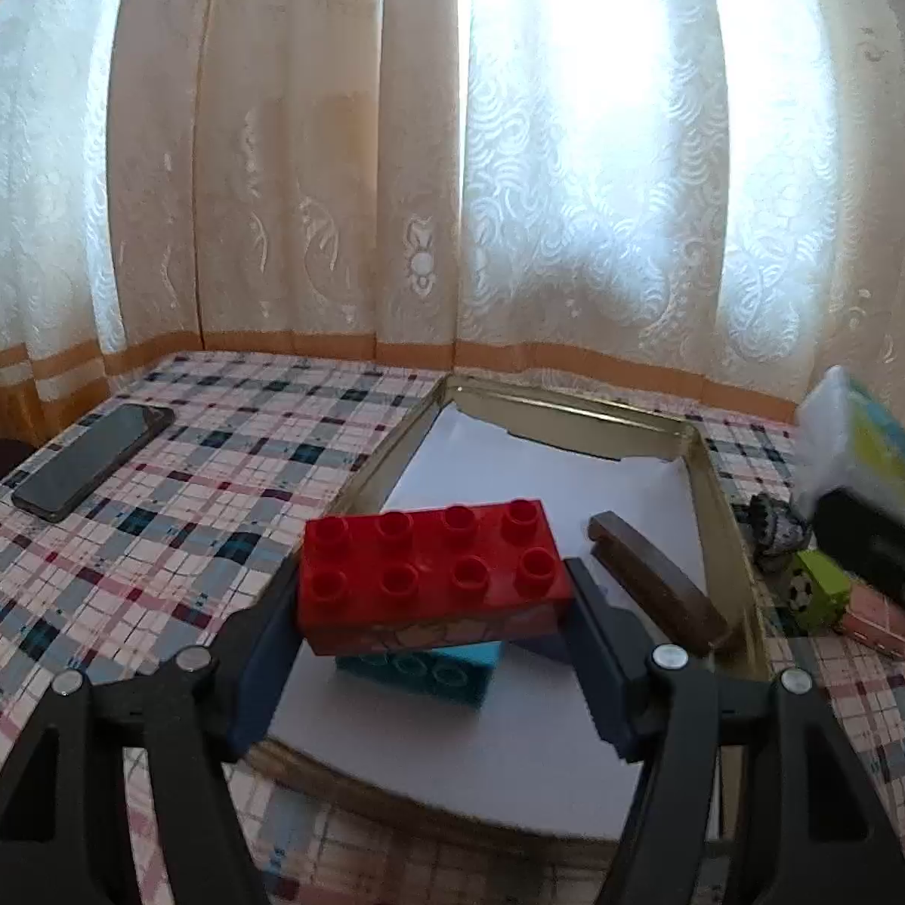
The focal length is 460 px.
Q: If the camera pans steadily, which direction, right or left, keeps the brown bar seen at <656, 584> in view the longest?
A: right
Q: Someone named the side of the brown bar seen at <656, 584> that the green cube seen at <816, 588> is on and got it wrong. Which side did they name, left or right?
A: left
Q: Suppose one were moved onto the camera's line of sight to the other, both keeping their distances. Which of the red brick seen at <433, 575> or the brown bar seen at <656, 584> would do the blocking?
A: the red brick
